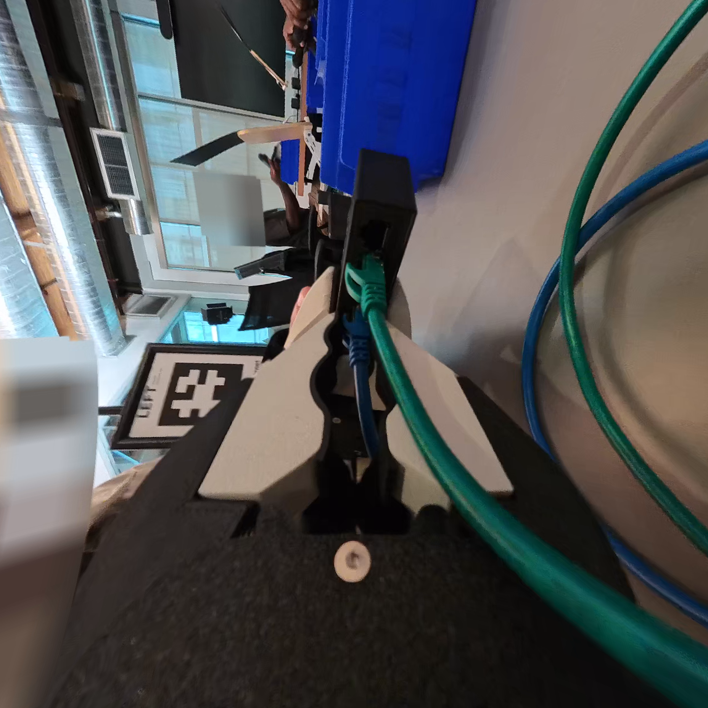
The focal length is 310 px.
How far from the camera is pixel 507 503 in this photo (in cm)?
6.2

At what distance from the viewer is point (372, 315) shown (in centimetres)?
10.8

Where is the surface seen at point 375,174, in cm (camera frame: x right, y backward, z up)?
(0.9, -12.0, 7.1)

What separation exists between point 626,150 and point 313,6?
1.172m

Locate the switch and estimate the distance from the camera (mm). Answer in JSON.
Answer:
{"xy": [382, 199], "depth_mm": 108}

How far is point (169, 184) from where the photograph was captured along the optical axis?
4579 millimetres

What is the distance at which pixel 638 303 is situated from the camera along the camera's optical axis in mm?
127

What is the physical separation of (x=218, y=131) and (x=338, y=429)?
17.961ft

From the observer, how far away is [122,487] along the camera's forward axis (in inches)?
14.30

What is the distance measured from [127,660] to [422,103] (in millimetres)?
348

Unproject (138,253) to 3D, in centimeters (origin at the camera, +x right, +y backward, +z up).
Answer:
(-328.0, -472.6, 153.5)

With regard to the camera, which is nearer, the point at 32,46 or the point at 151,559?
the point at 151,559

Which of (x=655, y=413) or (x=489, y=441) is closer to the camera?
(x=489, y=441)

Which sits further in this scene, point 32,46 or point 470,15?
point 32,46

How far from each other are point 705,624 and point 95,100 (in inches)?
207.24

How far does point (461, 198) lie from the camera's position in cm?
26.3

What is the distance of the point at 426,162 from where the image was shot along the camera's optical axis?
0.282 m

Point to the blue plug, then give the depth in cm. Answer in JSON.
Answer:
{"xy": [356, 336], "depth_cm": 13.1}

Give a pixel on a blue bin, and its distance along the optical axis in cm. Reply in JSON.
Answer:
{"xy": [388, 82], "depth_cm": 24.6}

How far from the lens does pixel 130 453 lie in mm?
3082
